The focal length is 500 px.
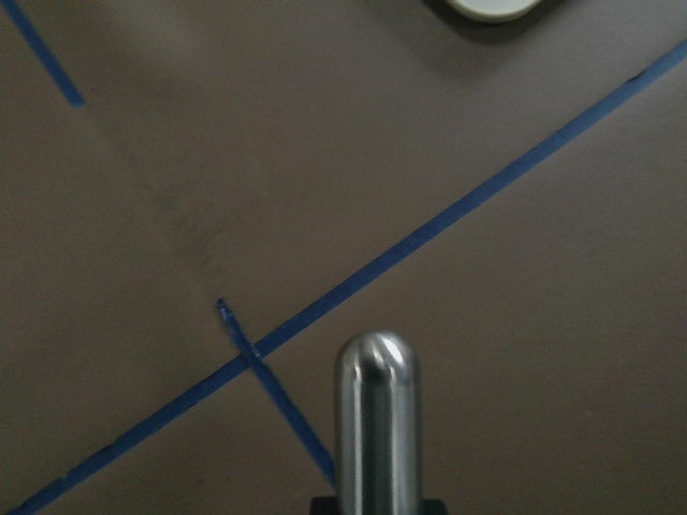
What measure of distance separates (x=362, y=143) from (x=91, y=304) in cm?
19.8

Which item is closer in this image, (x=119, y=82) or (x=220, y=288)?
(x=220, y=288)

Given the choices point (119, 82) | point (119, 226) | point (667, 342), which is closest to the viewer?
point (667, 342)

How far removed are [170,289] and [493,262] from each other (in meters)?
0.199

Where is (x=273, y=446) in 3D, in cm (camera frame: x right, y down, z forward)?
(-4.1, 10.8, 28.8)

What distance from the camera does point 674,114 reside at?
0.314 m

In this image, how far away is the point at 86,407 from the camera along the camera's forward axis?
0.299 meters

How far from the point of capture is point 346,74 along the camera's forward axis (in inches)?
13.07

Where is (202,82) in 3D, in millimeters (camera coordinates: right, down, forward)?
(-96, -120, 337)

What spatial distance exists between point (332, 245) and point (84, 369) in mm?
169

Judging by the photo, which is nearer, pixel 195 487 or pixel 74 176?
pixel 195 487

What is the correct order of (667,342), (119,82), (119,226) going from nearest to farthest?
(667,342), (119,226), (119,82)

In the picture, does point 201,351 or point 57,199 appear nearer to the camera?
point 201,351

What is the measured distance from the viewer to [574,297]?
29.5 cm

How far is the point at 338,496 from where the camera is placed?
12.7 cm

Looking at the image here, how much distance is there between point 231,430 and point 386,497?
0.634 ft

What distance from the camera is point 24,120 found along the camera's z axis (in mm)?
340

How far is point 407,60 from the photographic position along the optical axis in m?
0.332

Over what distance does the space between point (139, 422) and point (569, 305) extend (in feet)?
0.864

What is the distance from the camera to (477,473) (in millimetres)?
279

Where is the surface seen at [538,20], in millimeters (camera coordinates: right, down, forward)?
(129, -160, 332)

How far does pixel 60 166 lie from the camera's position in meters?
0.331

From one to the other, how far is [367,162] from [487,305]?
116 millimetres
